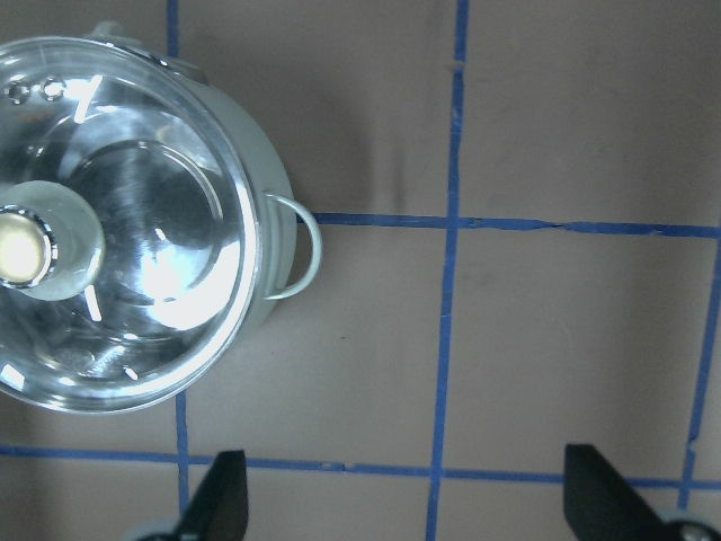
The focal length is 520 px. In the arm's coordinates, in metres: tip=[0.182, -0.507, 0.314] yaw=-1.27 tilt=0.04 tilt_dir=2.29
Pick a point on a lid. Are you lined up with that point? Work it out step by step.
Lid: pixel (104, 124)
Spot straight below the gripper: (391, 297)
Gap right in the picture ≈ -0.215 m
Gap up in the picture ≈ 0.144 m
Picture right, in the arm's axes = (cos(yaw), sin(yaw)) = (cos(-1.27), sin(-1.27)) = (0.296, -0.955)
Picture up, in the arm's axes = (-sin(yaw), cos(yaw)) = (0.955, 0.296)
Move = gap right × picture right + gap up × picture up = -0.215 × (0.296, -0.955) + 0.144 × (0.955, 0.296) = (0.074, 0.248) m
Target = tip + move = (0.182, -0.507) + (0.074, 0.248) = (0.256, -0.259) m
Length of the move = √(0.074² + 0.248²) = 0.259 m
Lined up (within 0.02 m)? 0.259 ≥ 0.02, so no
